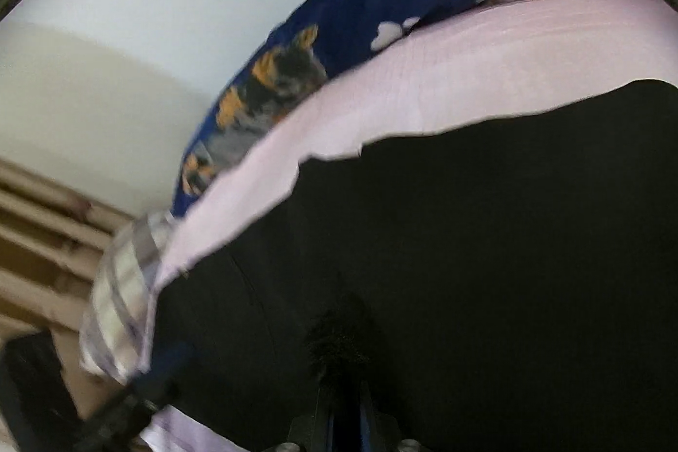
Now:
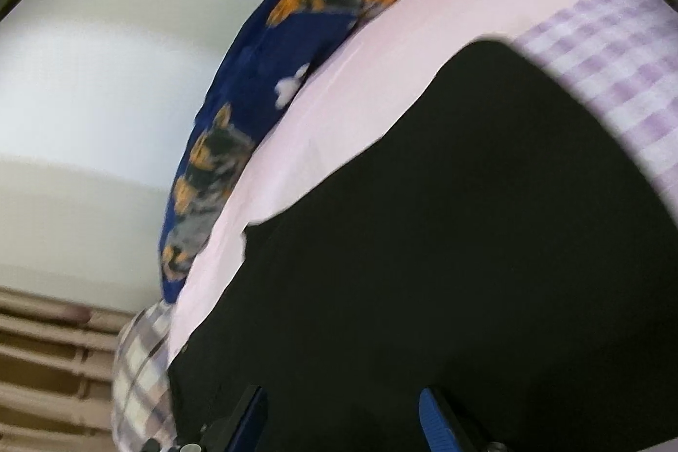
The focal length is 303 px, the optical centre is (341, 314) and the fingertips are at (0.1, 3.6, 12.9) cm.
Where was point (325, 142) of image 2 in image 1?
[420, 100]
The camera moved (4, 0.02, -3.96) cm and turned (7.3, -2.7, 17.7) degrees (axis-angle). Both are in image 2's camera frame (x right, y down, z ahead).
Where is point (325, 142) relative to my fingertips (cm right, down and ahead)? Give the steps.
Match in image 1: (420, 100)
Lens distortion: too large to triangulate
Estimated depth ≈ 24.4 cm
Right of the camera ≈ -1.5 cm
Down from the camera ≈ -15.7 cm
Offset = (right, down, depth) - fingertips = (-1.5, -15.7, 24.4) - (0.1, 3.6, 12.9) = (-1.6, -19.3, 11.5) cm
Would the fingertips close on that exact spot? no
